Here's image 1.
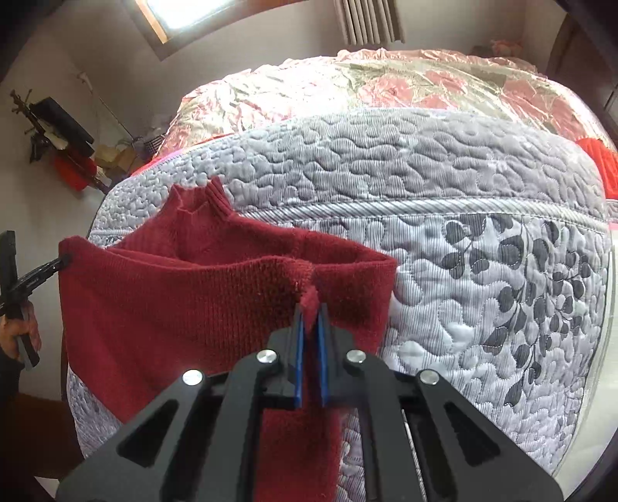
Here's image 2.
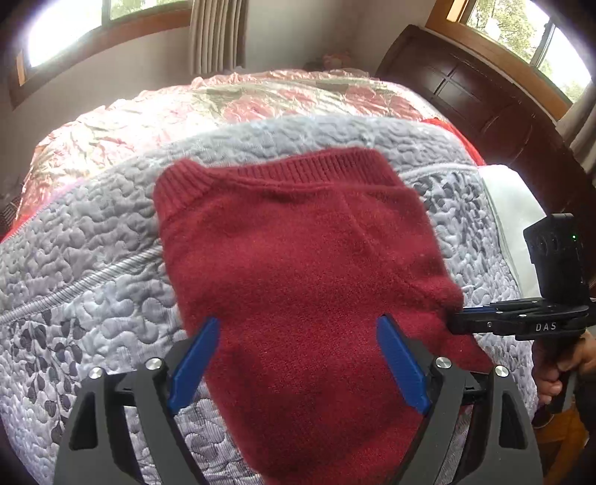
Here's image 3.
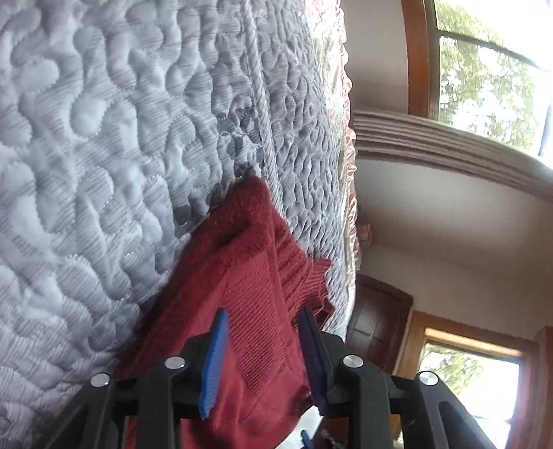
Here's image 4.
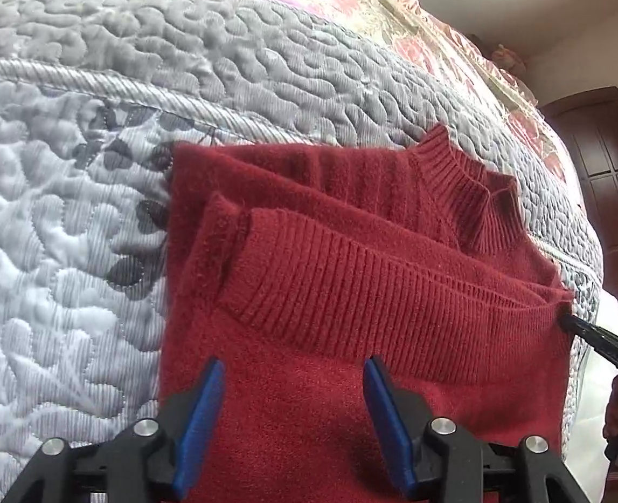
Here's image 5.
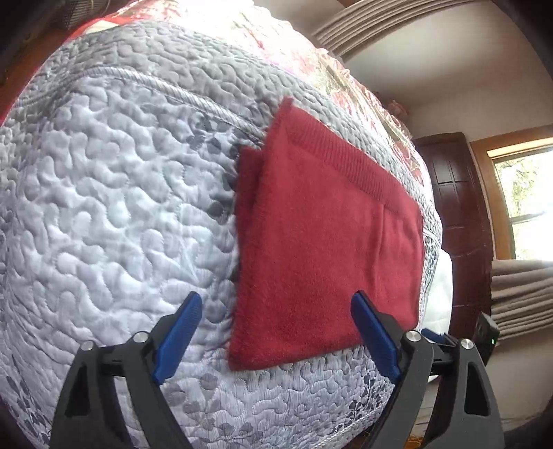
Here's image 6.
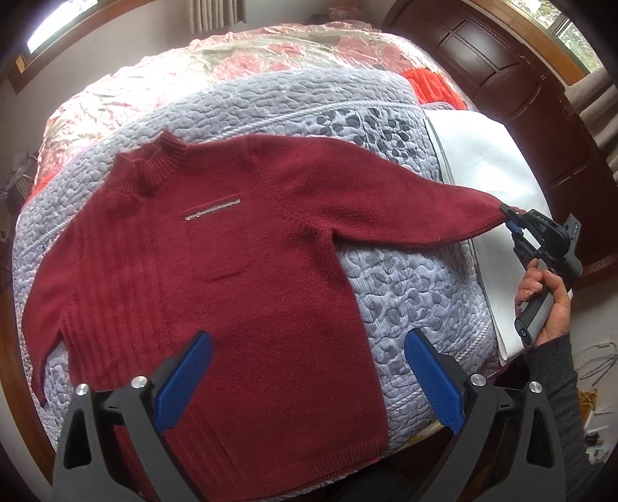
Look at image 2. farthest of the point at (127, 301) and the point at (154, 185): The point at (154, 185).
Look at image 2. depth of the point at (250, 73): 1159 mm.
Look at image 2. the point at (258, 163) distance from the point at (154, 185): 114 mm.
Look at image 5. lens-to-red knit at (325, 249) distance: 247 mm.
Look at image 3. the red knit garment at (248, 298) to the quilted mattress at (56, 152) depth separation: 140 mm.
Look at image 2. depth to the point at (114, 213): 181 mm.
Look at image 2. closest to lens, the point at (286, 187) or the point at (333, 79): The point at (286, 187).
